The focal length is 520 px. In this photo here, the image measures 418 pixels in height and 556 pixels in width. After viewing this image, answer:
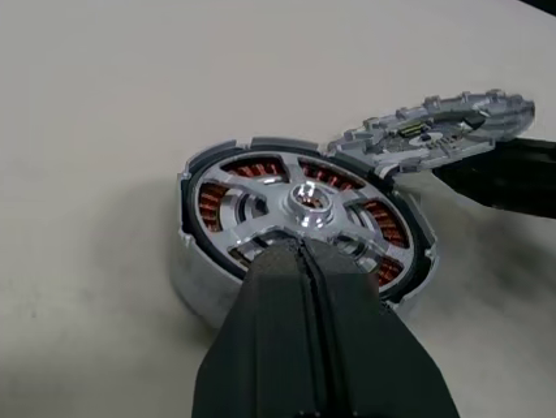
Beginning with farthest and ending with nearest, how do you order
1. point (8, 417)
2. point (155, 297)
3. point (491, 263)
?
point (491, 263) > point (155, 297) > point (8, 417)

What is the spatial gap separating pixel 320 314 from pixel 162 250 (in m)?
0.126

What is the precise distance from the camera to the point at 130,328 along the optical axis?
15.8 cm

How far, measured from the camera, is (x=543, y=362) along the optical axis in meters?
0.190

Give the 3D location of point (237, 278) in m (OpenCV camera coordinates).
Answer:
(-0.012, 0.020, 0.145)

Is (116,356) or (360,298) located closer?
(360,298)

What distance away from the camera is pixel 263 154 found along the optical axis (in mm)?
198

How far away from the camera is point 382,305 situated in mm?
73

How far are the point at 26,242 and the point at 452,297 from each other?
0.527 ft

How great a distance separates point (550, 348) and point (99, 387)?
0.533 ft

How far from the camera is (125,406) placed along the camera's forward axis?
137mm

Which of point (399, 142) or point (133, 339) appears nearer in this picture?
point (133, 339)

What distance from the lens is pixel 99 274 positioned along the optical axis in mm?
172

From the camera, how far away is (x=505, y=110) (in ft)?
0.695

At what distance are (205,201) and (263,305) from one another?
100 millimetres

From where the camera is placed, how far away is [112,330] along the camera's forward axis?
0.155 metres

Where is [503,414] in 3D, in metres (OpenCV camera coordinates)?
(0.073, 0.067, 0.168)

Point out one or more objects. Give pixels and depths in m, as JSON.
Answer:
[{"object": "spoked rotor", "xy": [302, 210], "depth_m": 0.168}, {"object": "motor housing", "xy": [229, 276], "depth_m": 0.143}]
